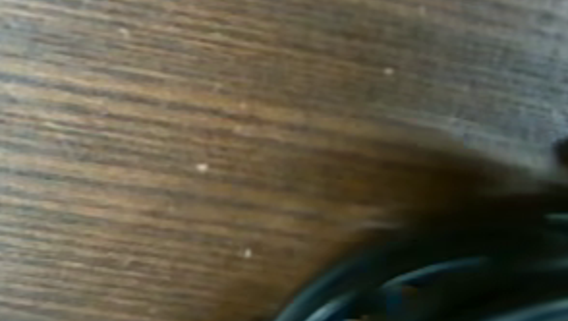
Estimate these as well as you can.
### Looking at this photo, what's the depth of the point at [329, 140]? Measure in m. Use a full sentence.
The point at [329, 140] appears at a camera distance of 0.089 m.

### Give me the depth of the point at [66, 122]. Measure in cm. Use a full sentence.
Seen from the camera, the point at [66, 122] lies at a depth of 8.4 cm.

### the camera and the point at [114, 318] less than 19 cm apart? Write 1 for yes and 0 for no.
1

